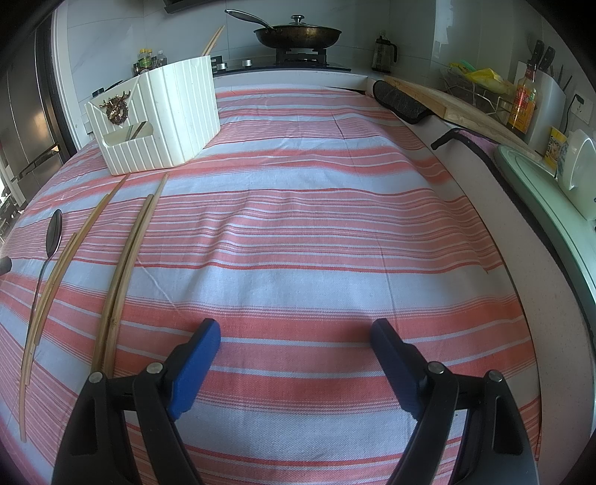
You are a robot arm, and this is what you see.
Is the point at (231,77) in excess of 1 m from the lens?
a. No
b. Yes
a
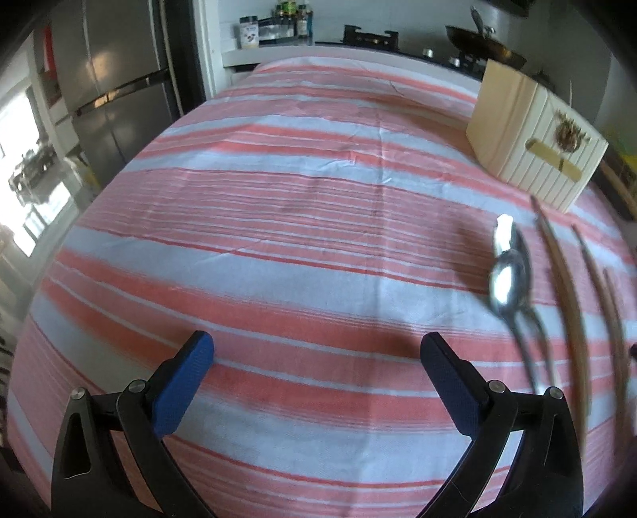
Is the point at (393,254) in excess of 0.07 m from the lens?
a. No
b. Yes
b
